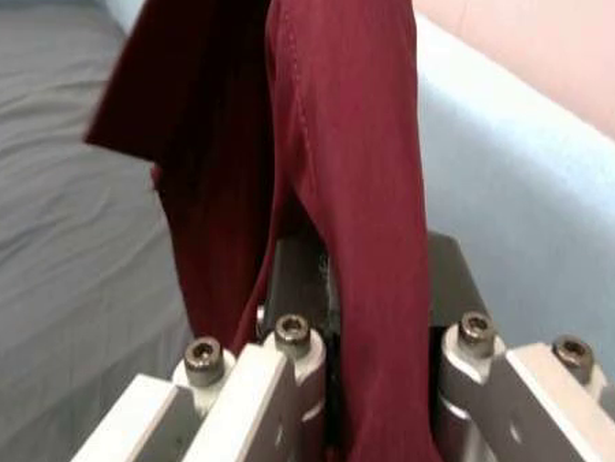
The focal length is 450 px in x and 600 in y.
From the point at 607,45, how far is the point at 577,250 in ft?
0.64

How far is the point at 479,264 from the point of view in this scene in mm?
609

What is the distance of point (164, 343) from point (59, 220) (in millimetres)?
286

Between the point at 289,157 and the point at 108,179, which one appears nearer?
the point at 289,157

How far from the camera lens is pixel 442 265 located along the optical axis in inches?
4.63

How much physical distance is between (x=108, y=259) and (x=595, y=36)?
74.6 cm

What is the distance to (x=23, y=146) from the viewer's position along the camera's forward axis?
880 mm

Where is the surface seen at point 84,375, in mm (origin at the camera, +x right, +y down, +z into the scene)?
(-307, 148, 611)

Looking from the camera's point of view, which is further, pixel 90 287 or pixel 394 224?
pixel 90 287

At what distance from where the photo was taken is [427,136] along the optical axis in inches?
24.83

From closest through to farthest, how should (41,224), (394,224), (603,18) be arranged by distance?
(394,224)
(603,18)
(41,224)

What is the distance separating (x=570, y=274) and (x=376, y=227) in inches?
20.03

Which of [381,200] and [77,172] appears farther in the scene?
[77,172]

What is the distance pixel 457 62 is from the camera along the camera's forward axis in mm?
614

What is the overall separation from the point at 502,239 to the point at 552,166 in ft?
0.31

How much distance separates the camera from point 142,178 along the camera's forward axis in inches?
34.61

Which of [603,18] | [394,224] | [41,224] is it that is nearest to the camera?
[394,224]

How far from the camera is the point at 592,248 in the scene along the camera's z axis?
1.610ft

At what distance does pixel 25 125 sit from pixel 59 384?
51.9 centimetres

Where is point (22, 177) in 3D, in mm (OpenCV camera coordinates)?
(-530, -75, 829)

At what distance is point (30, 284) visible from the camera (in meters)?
0.69

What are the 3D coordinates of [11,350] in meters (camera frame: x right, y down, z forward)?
(-0.413, 0.125, 0.621)

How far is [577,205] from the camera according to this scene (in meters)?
0.50
